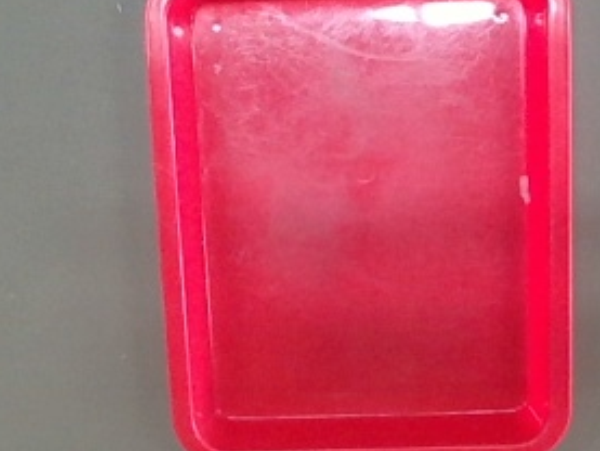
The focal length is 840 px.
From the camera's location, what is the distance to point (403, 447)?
0.561 metres

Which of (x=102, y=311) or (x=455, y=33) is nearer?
(x=455, y=33)

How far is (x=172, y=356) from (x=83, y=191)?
0.127m

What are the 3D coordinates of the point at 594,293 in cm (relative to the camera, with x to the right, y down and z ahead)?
(20.1, 4.7, 55.8)

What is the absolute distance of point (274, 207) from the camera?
571 mm

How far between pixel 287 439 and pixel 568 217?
240 mm

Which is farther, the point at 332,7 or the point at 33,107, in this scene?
the point at 33,107

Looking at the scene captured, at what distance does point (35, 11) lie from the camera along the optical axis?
1.860 ft

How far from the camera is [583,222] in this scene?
1.806 ft

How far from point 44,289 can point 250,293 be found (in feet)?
0.471

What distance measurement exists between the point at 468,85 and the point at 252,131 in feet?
0.482

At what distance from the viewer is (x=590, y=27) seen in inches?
20.77

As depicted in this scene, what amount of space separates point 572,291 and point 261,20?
27.7 cm

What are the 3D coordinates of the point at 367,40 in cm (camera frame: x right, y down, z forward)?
(4.5, -12.2, 54.4)

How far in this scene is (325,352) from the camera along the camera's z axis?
585 millimetres

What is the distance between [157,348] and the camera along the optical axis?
599 millimetres

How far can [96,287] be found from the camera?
1.956ft

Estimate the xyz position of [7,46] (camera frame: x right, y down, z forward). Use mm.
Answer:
(-194, -120, 573)

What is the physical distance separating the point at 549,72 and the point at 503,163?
0.230 feet

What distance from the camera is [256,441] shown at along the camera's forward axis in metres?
0.581
